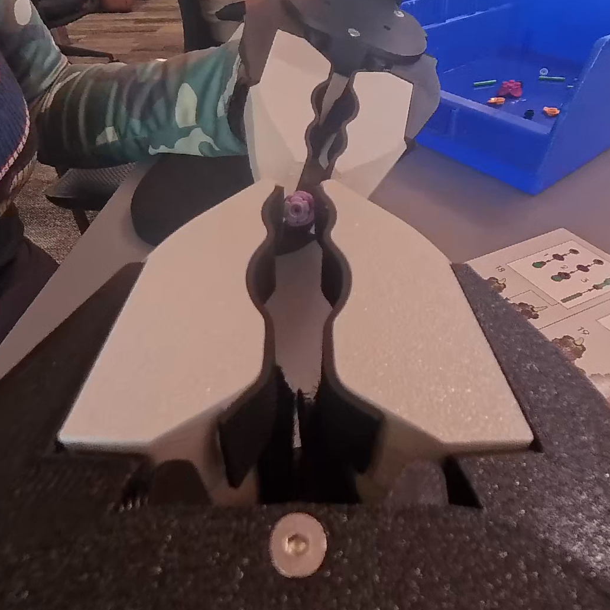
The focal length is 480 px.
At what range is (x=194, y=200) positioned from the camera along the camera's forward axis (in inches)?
11.14

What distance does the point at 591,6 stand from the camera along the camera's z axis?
42.2 cm

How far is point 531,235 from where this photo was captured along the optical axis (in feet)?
0.89

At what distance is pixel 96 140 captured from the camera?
0.34m

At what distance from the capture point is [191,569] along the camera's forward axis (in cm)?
5.4

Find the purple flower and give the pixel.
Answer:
(296, 209)

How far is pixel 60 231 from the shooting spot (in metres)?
1.45

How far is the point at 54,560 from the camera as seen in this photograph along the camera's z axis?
54 mm

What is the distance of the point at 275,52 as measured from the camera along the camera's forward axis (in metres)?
0.18

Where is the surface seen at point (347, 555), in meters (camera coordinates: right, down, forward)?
(0.004, 0.025, 0.055)
